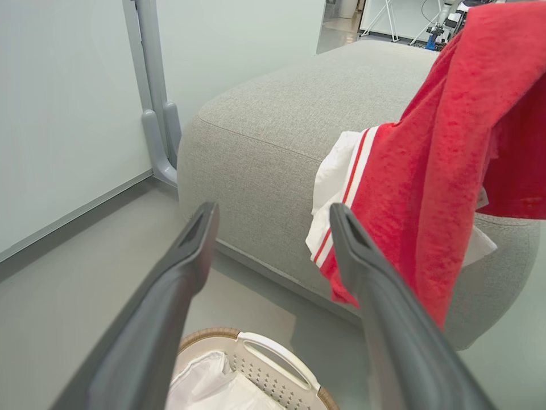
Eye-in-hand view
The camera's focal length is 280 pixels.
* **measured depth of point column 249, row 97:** 45.1 cm.
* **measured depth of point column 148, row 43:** 55.5 cm.
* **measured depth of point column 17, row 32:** 36.2 cm.
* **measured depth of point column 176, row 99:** 67.2 cm.
